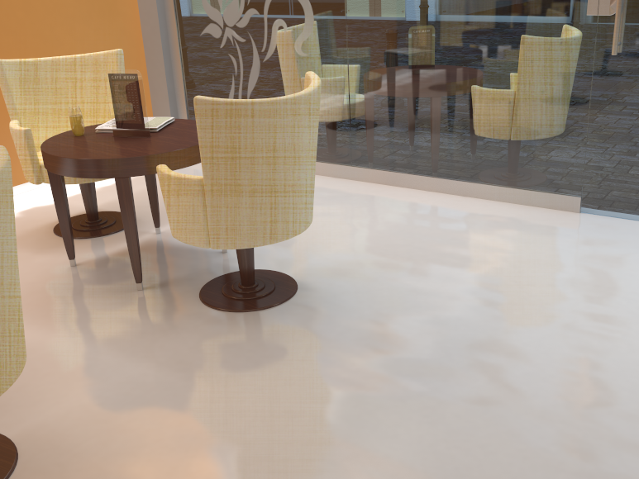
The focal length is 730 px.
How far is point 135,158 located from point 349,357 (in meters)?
1.37

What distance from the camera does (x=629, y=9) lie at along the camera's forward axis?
3898mm

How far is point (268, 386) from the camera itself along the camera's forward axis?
2.79m

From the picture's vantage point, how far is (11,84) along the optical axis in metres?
4.35

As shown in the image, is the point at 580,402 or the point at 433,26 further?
the point at 433,26

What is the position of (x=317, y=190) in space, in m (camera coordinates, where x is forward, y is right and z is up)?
(5.09, -0.02, 0.34)

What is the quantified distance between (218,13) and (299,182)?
2769 millimetres

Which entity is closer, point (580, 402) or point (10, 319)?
point (10, 319)

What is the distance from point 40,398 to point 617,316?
2.40 m

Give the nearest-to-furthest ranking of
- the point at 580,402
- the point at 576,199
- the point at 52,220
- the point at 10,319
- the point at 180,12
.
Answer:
the point at 10,319, the point at 580,402, the point at 576,199, the point at 52,220, the point at 180,12

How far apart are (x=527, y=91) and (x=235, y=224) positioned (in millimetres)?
2186

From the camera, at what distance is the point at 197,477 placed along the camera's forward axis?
7.59 ft

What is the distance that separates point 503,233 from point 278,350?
173cm

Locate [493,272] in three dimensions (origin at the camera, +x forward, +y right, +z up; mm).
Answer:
(3650, 878, -169)

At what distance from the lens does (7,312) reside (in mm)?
2160

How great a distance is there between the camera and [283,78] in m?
5.34

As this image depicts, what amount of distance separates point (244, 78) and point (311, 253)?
6.75 ft

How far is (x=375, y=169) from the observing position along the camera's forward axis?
16.9ft

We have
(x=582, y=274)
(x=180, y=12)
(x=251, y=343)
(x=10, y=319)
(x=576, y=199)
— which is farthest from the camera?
(x=180, y=12)

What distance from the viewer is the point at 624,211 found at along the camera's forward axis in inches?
168

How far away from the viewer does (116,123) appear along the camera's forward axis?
3.81 meters

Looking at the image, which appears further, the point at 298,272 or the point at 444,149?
the point at 444,149

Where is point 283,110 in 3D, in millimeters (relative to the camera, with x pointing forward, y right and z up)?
(2984, -146, 522)
